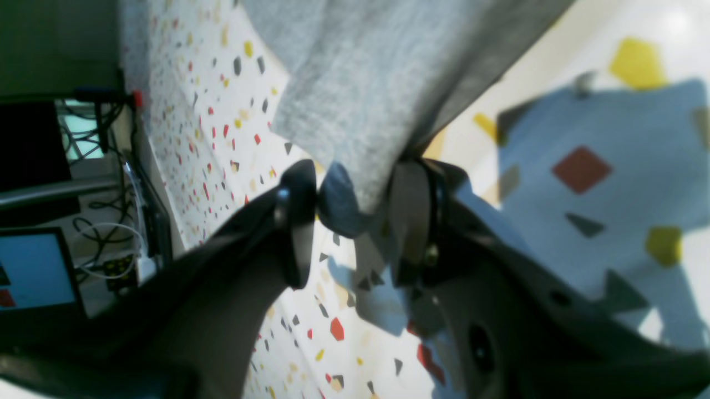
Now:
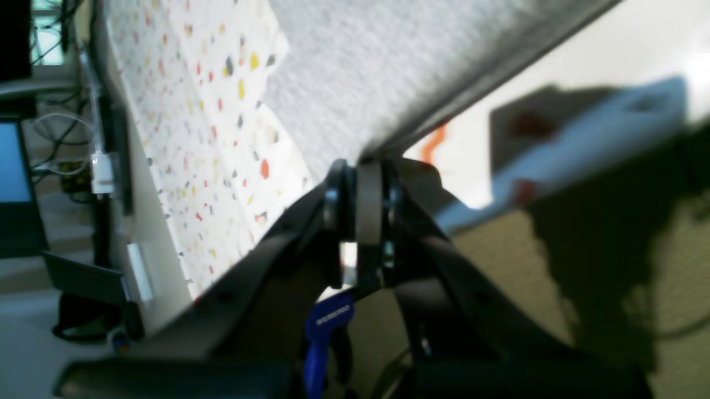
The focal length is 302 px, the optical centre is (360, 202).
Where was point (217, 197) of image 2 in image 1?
hidden
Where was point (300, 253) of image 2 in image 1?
on the gripper
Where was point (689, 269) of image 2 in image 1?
out of view
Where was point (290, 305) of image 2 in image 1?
on the gripper
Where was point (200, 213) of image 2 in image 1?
hidden
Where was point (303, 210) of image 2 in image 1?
on the gripper
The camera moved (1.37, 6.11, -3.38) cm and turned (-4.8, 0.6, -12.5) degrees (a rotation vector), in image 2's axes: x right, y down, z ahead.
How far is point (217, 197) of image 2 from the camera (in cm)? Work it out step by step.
In image 1: hidden, so can't triangulate
Depth ~ 27.5 cm
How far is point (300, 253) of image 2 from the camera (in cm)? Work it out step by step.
In image 1: it moves with the camera, so can't triangulate
Depth ~ 8.1 cm
